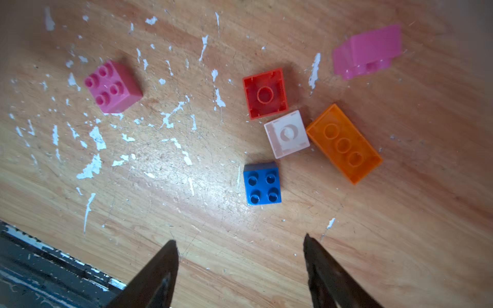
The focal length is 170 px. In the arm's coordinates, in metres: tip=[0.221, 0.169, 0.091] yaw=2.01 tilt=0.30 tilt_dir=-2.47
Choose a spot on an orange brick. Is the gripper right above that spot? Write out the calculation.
Orange brick: at (343, 143)
Spot straight below the gripper: (247, 196)
Offset right in the image: about 0.084 m
Offset up in the image: about 0.045 m
Image right, in the arm's axes = (cos(yaw), sin(yaw)) = (cos(2.01), sin(2.01)) = (-0.425, 0.905)
Image up, in the arm's axes = (-sin(yaw), cos(yaw)) = (-0.905, -0.425)
Move = offset right * image right + offset up * image up = 0.084 * (-0.425, 0.905) + 0.045 * (-0.905, -0.425) = (-0.076, 0.057) m
Target = tip + move = (0.221, 0.169) + (-0.076, 0.057) = (0.145, 0.226) m
Length of the move = sqrt((-0.076)^2 + 0.057^2) = 0.095 m
Lined up (within 0.02 m)? 0.095 >= 0.02, so no
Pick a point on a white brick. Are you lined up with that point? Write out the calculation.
White brick: at (286, 134)
Spot straight below the gripper: (247, 196)
Offset right in the image: about 0.035 m
Offset up in the image: about 0.052 m
Image right, in the arm's axes = (cos(yaw), sin(yaw)) = (cos(2.01), sin(2.01)) = (-0.425, 0.905)
Image up, in the arm's axes = (-sin(yaw), cos(yaw)) = (-0.905, -0.425)
Move = offset right * image right + offset up * image up = 0.035 * (-0.425, 0.905) + 0.052 * (-0.905, -0.425) = (-0.062, 0.010) m
Target = tip + move = (0.221, 0.169) + (-0.062, 0.010) = (0.159, 0.179) m
Length of the move = sqrt((-0.062)^2 + 0.010^2) = 0.063 m
Lined up (within 0.02 m)? 0.063 >= 0.02, so no
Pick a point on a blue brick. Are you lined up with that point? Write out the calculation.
Blue brick: at (262, 183)
Spot straight below the gripper: (247, 196)
Offset right in the image: about 0.014 m
Offset up in the image: about 0.010 m
Image right, in the arm's axes = (cos(yaw), sin(yaw)) = (cos(2.01), sin(2.01)) = (-0.425, 0.905)
Image up, in the arm's axes = (-sin(yaw), cos(yaw)) = (-0.905, -0.425)
Move = offset right * image right + offset up * image up = 0.014 * (-0.425, 0.905) + 0.010 * (-0.905, -0.425) = (-0.015, 0.008) m
Target = tip + move = (0.221, 0.169) + (-0.015, 0.008) = (0.206, 0.177) m
Length of the move = sqrt((-0.015)^2 + 0.008^2) = 0.017 m
Lined up (within 0.02 m)? 0.017 < 0.02, so yes
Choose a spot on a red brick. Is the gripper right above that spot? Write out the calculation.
Red brick: at (265, 92)
Spot straight below the gripper: (247, 196)
Offset right in the image: about 0.014 m
Offset up in the image: about 0.085 m
Image right, in the arm's axes = (cos(yaw), sin(yaw)) = (cos(2.01), sin(2.01)) = (-0.425, 0.905)
Image up, in the arm's axes = (-sin(yaw), cos(yaw)) = (-0.905, -0.425)
Move = offset right * image right + offset up * image up = 0.014 * (-0.425, 0.905) + 0.085 * (-0.905, -0.425) = (-0.083, -0.023) m
Target = tip + move = (0.221, 0.169) + (-0.083, -0.023) = (0.138, 0.146) m
Length of the move = sqrt((-0.083)^2 + (-0.023)^2) = 0.086 m
Lined up (within 0.02 m)? 0.086 >= 0.02, so no
